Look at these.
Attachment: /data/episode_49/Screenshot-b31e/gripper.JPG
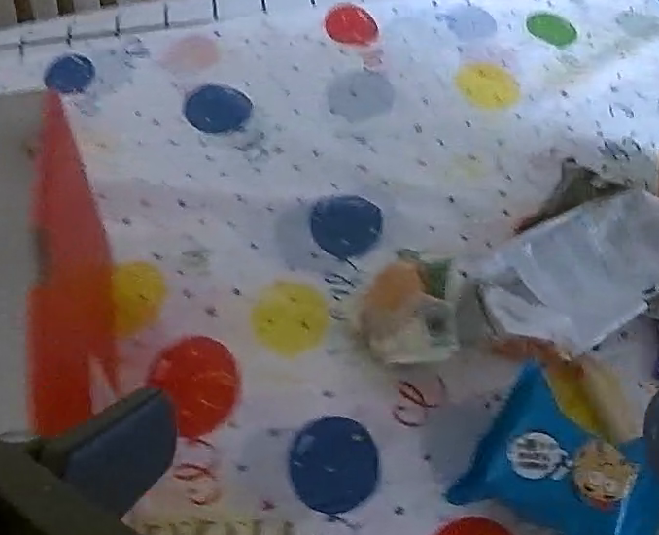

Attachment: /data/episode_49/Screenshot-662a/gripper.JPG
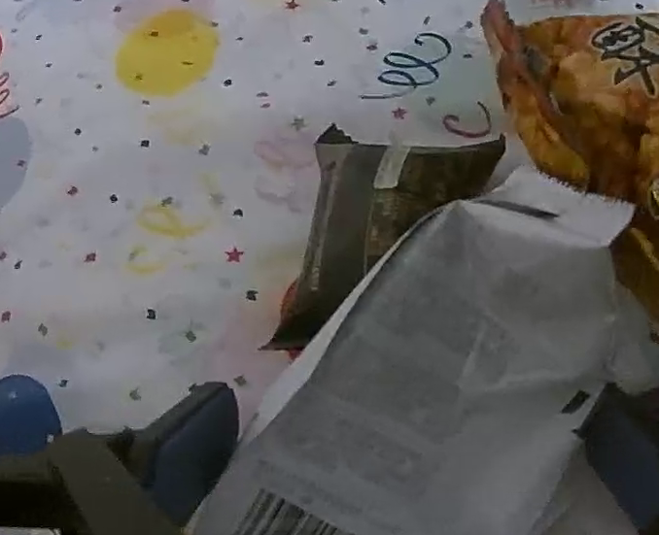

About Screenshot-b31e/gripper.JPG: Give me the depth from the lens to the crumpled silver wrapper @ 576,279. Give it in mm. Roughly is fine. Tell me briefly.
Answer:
Close to 311 mm.
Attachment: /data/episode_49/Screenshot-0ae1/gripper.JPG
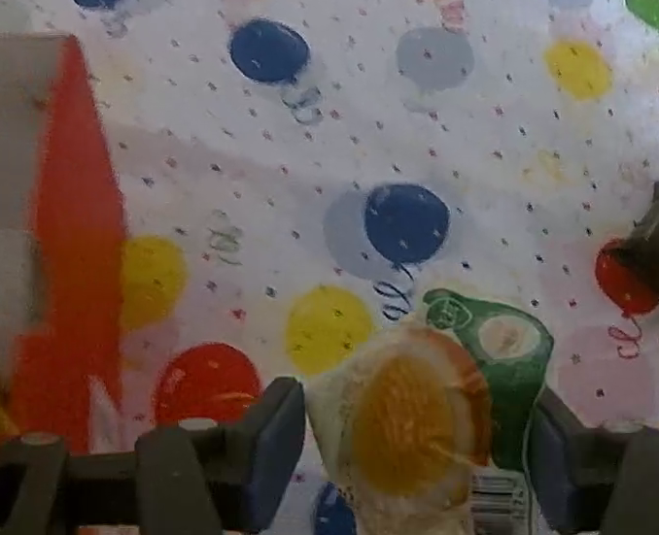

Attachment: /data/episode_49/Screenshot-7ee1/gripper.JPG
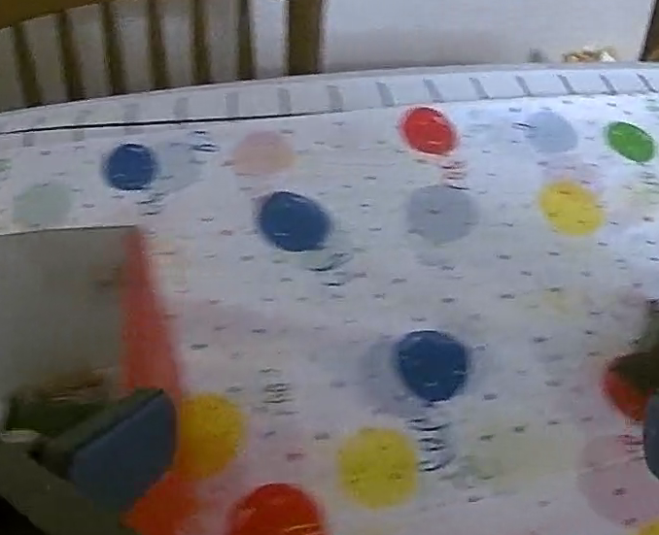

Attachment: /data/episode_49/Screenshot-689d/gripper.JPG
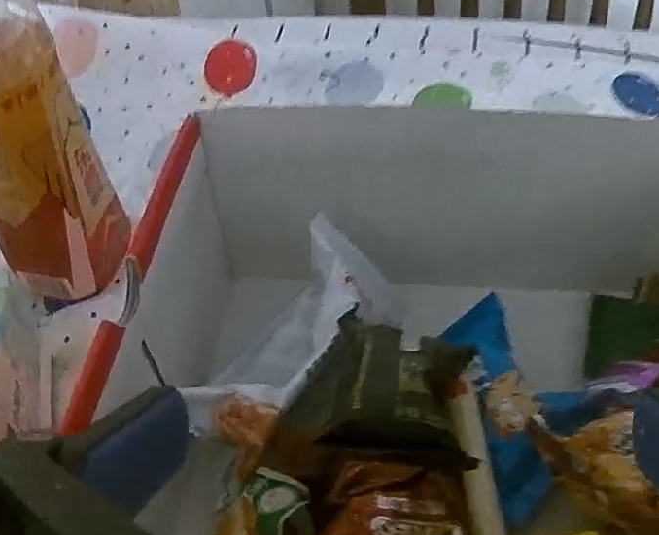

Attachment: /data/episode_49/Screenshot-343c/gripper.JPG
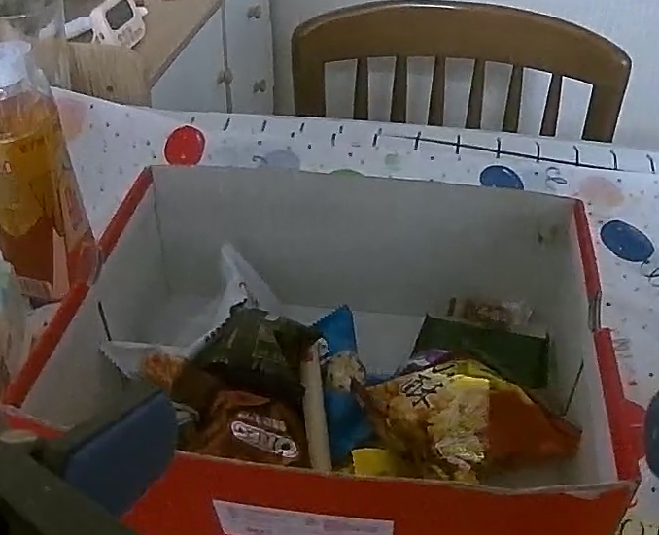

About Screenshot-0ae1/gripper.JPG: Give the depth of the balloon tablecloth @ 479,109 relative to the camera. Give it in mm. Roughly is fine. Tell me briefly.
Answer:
Maybe 366 mm.
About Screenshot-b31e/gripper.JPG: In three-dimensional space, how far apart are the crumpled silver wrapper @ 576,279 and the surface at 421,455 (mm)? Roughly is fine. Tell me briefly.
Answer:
Roughly 104 mm in a straight line.
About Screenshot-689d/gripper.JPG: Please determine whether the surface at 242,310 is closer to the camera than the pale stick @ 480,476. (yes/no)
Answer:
No.
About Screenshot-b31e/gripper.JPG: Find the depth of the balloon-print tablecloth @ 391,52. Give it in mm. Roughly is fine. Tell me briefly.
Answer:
Close to 489 mm.
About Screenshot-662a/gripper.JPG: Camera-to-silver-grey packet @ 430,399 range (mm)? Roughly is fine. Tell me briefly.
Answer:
The camera is 136 mm from the silver-grey packet @ 430,399.
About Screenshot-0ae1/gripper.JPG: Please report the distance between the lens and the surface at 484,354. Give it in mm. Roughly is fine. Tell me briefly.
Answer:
About 132 mm.
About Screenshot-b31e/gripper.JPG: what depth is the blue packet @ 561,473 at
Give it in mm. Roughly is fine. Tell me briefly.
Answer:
I'd estimate 253 mm.
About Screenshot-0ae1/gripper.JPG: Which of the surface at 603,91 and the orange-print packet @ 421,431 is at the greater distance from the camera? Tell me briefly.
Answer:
Probably the surface at 603,91.
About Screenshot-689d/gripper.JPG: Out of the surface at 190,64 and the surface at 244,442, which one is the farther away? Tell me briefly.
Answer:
The surface at 190,64 sits farther back.
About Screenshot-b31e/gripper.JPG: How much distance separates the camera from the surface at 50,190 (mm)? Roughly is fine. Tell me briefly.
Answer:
259 mm from the camera.
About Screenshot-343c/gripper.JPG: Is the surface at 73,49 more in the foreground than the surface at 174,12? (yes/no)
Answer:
Yes.
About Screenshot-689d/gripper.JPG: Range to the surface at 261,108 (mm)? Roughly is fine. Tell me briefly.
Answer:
Roughly 304 mm.
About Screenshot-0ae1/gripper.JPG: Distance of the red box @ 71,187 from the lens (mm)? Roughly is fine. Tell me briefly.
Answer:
I'd estimate 221 mm.
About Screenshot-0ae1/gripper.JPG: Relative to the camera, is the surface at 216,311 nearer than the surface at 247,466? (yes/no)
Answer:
No.
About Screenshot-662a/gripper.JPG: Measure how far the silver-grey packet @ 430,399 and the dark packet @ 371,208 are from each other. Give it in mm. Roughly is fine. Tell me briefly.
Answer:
Straight line: 60 mm.
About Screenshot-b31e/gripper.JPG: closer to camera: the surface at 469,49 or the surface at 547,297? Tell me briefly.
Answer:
The surface at 547,297 is in front.
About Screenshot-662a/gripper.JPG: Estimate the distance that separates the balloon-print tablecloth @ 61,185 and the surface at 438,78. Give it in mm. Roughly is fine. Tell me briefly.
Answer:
Looks like 137 mm.
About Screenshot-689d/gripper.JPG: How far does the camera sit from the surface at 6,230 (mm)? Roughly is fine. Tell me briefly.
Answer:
Roughly 339 mm from the viewpoint.
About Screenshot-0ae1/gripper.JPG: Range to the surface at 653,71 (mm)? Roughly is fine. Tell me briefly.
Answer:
Around 395 mm.
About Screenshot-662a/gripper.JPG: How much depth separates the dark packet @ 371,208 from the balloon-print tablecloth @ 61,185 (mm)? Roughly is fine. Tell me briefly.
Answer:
By about 65 mm.
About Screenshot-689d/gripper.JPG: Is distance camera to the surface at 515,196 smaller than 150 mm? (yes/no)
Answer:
No.
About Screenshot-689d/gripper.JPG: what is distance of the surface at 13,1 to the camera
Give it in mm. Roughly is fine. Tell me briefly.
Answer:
Approximately 288 mm.
